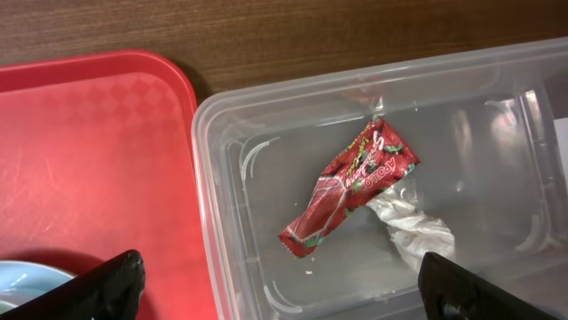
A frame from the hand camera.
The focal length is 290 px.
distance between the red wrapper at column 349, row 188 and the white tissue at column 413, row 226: 2.4 inches.
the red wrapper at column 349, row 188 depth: 9.5 inches.
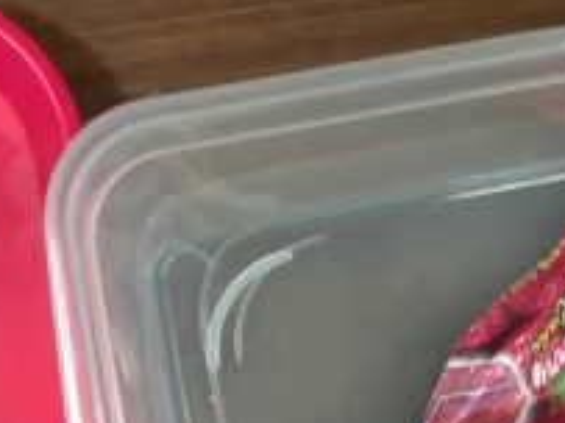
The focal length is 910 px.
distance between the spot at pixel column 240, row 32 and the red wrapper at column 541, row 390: 5.1 inches.
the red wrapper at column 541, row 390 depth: 9.2 inches.
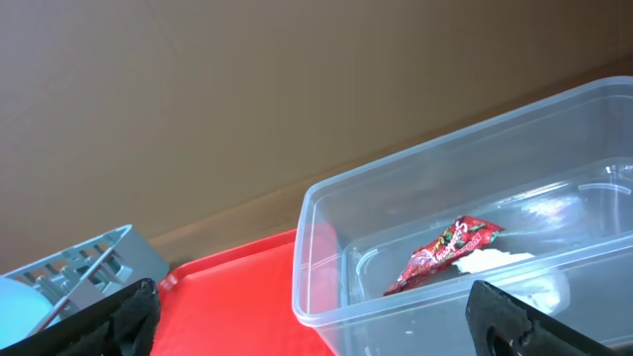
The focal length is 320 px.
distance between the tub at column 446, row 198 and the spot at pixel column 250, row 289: 10.4 inches.
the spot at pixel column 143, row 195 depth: 26.4 inches.
